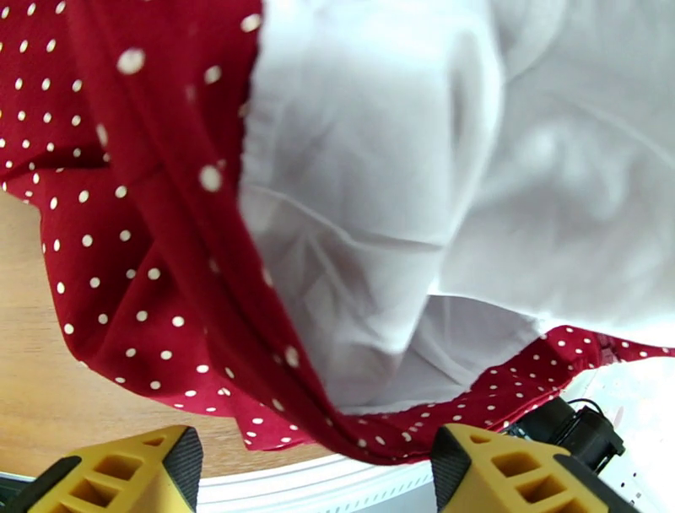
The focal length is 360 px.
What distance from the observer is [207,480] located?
211mm

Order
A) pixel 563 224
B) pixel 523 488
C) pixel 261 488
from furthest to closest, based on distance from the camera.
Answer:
1. pixel 261 488
2. pixel 563 224
3. pixel 523 488

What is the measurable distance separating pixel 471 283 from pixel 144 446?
0.109 m

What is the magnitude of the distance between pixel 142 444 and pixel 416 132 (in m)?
0.106

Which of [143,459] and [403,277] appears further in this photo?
[403,277]

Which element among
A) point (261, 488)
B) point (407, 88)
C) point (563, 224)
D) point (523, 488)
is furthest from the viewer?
point (261, 488)

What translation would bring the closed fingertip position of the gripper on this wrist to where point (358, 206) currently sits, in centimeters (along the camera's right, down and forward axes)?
(0.7, -6.4, 0.1)

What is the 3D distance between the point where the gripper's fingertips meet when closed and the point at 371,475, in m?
0.244

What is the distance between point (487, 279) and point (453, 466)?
0.062m

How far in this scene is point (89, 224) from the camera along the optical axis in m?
0.092

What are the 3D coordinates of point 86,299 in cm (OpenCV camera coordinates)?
(-7.8, 1.1, 9.7)

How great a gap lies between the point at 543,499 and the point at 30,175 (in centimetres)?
17.7

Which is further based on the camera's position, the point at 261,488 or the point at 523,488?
the point at 261,488

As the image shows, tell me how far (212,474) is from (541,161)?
261 mm

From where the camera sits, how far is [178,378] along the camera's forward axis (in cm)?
11.4

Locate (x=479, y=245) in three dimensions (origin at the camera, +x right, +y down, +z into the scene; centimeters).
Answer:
(5.1, -0.7, 10.7)

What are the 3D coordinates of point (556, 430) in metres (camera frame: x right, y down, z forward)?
(0.249, 0.175, 0.280)

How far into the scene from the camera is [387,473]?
0.293 meters

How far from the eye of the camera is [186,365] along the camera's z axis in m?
0.113

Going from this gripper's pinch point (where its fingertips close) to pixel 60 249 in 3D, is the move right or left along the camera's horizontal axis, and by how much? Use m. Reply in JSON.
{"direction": "left", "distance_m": 0.087}

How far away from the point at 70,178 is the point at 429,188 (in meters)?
0.108

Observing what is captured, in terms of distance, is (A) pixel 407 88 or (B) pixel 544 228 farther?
(B) pixel 544 228

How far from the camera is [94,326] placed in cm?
10.0

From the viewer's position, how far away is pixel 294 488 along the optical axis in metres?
0.251

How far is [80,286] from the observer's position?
0.313 ft

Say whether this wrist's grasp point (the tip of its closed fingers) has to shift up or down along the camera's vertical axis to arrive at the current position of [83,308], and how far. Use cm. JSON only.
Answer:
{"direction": "up", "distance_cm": 3.4}

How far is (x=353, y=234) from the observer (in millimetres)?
94
